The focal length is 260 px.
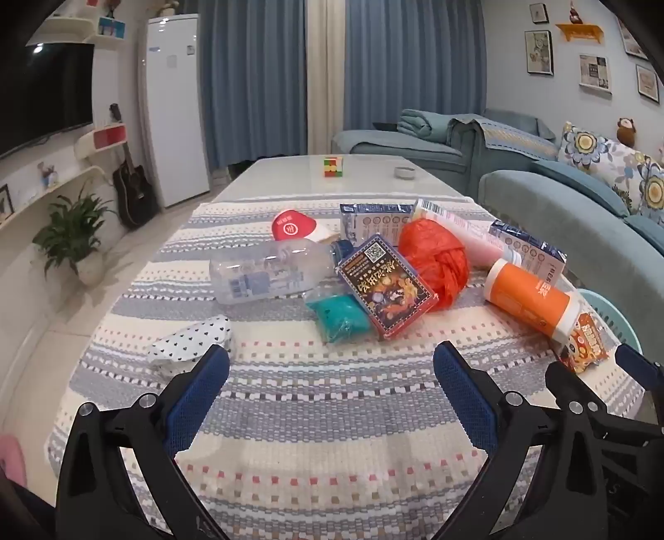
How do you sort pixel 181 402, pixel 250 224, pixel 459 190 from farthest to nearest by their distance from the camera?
1. pixel 459 190
2. pixel 250 224
3. pixel 181 402

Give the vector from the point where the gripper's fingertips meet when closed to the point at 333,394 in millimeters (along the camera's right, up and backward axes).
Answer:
(2, -60, -57)

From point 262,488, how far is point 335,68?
2.563 metres

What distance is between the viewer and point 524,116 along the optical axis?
1.325 m

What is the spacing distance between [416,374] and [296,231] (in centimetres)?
24.8

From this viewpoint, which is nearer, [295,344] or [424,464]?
[424,464]

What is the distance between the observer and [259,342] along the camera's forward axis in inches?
9.08

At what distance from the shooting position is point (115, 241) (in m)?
1.341

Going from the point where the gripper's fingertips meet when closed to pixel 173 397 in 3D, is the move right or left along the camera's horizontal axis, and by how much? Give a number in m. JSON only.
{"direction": "left", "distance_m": 0.052}

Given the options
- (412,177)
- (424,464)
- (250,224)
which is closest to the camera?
(424,464)

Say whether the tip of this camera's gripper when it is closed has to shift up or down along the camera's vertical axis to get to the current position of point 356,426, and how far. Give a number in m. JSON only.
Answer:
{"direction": "down", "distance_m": 0.076}

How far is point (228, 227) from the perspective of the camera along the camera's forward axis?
438mm

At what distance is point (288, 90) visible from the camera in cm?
183.5

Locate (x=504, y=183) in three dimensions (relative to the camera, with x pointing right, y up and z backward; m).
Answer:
(0.832, 0.442, -0.967)

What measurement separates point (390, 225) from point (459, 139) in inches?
55.40

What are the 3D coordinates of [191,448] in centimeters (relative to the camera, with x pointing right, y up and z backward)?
(-10.6, -13.1, -13.8)

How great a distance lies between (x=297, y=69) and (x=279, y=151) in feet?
2.770

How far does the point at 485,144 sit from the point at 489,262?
114.1 cm

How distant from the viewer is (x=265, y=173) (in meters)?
0.821

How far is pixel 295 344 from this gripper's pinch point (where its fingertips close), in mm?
110

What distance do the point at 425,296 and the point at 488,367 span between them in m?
0.095

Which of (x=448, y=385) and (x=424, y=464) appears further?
(x=424, y=464)

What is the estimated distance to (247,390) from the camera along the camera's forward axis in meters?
0.188

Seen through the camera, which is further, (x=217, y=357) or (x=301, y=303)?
(x=301, y=303)

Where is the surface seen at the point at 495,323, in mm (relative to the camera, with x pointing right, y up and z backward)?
(181, -54, -239)

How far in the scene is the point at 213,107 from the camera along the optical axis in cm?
177.6

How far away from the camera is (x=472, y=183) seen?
1.263 m
